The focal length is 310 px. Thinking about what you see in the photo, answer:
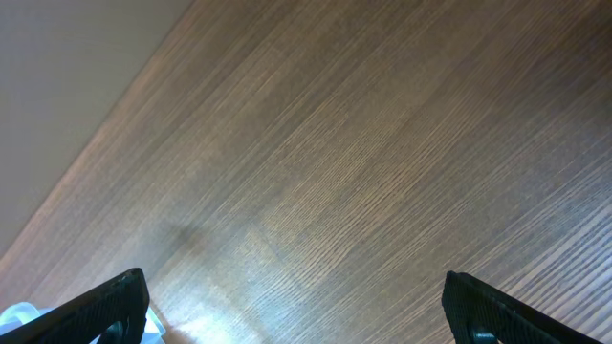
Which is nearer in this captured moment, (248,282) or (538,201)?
(538,201)

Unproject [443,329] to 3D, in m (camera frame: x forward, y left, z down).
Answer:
(0.291, -0.132, 0.150)

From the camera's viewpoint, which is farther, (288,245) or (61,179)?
(61,179)

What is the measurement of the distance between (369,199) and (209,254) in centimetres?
20.8

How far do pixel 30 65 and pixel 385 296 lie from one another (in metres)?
0.481

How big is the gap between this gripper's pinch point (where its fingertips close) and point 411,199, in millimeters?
248

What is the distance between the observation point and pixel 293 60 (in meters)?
0.383

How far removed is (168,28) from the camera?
1.479 ft

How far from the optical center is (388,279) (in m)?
0.313

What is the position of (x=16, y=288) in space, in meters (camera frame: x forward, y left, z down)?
(0.492, 0.458, 0.188)

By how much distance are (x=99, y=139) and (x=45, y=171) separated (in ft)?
0.306

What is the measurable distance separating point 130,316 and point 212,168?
0.326m

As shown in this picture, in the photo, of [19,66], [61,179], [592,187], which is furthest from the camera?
[61,179]

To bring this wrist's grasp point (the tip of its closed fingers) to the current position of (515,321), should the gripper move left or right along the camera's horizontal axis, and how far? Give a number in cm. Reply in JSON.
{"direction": "right", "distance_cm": 4.6}

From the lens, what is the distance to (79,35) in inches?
14.89

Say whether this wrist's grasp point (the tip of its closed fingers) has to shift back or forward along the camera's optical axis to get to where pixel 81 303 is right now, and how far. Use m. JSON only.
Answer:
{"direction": "back", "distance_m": 0.026}

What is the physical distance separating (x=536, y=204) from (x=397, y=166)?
0.128 meters

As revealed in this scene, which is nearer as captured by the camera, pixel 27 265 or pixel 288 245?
pixel 288 245

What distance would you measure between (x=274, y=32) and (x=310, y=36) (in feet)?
0.163

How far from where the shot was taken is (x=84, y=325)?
6.7 centimetres

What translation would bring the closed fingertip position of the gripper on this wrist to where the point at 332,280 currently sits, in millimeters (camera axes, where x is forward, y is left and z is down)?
(236, -31, 82)

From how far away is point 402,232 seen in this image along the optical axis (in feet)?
1.033

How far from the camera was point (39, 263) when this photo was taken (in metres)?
0.482

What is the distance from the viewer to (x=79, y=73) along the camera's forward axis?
40.7 centimetres

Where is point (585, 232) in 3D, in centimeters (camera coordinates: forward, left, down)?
(26.6, -24.4, 5.4)

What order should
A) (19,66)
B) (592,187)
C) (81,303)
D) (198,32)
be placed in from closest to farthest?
(81,303) < (592,187) < (19,66) < (198,32)

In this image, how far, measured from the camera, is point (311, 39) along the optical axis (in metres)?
0.378
